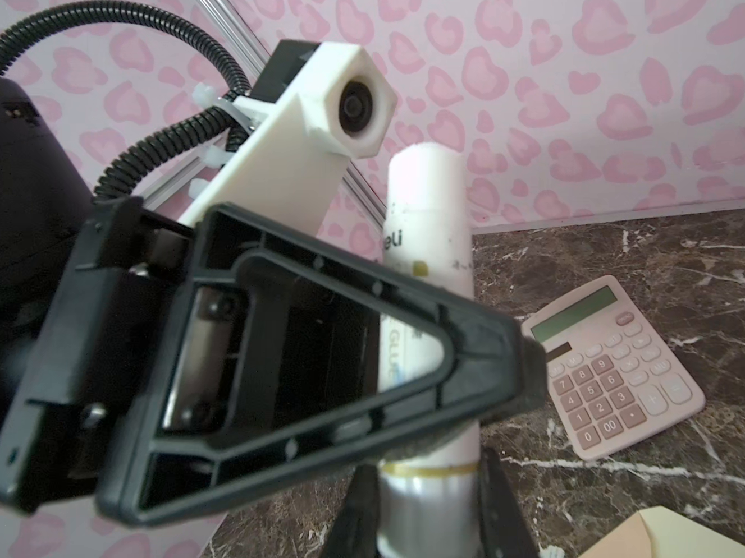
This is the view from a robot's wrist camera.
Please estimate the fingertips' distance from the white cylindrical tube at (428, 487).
1.5 centimetres.
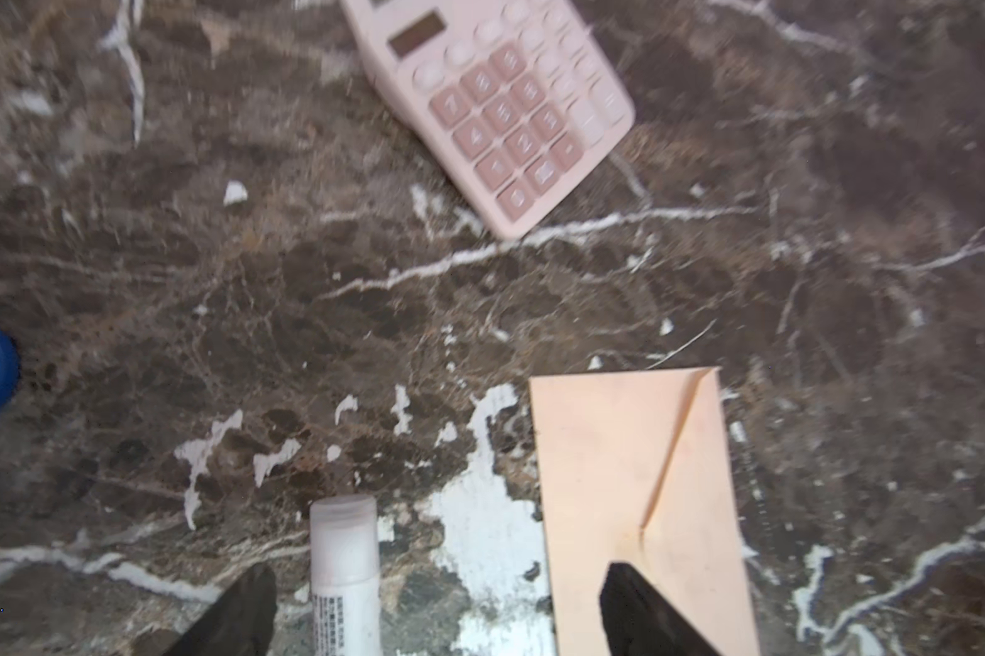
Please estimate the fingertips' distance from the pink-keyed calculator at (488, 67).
21.3 centimetres.
